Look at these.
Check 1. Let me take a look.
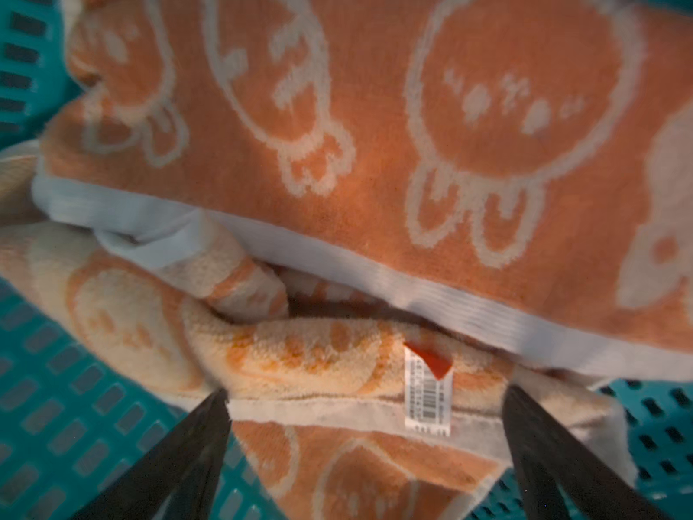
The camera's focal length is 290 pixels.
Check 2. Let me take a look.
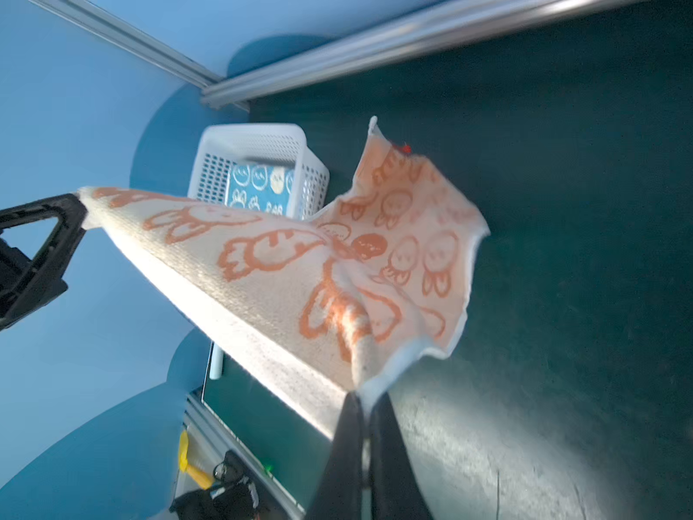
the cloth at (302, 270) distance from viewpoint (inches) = 6
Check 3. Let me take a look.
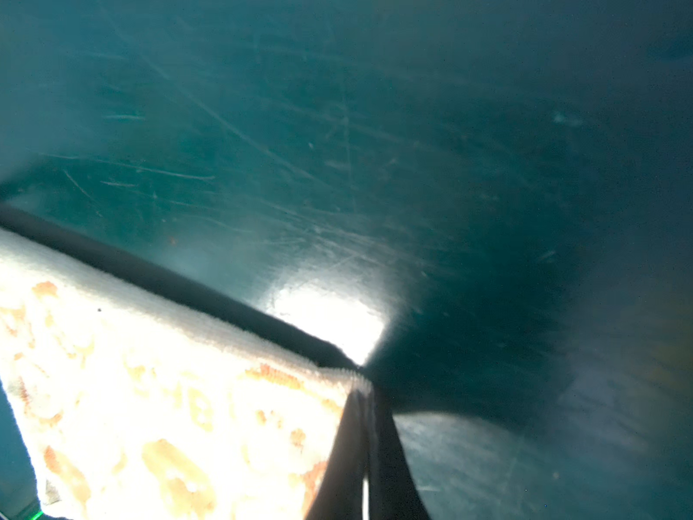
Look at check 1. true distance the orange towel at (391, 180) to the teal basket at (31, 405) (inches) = 5
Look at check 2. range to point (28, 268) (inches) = 7
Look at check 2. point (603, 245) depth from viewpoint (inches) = 11
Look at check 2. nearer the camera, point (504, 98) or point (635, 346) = point (635, 346)
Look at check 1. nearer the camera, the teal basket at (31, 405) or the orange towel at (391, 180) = orange towel
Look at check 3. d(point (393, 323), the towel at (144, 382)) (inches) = 4
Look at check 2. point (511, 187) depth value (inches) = 13
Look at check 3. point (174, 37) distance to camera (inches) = 3
